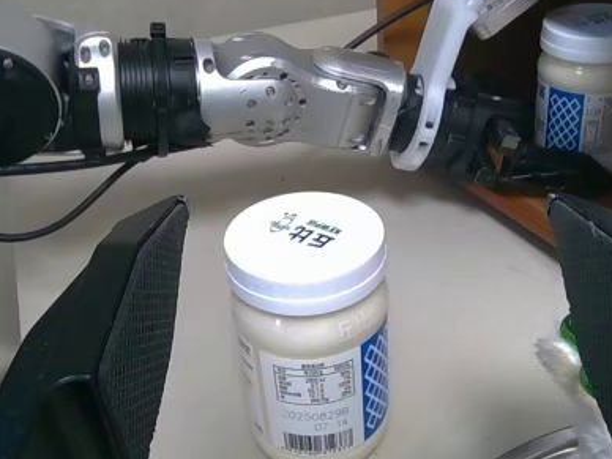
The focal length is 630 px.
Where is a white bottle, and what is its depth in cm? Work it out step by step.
Location: (306, 251)
Endpoints: (239, 339), (387, 326)
Span in pixels = √((387 - 239)² + (339 - 326)²) = 149 px
True span ≈ 5.0 cm
Depth = focal length × true span / span in pixels = 630 × 5.0 / 149 = 21.1 cm
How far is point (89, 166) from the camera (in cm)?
31.2
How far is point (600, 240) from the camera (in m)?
0.090
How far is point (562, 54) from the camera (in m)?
0.316
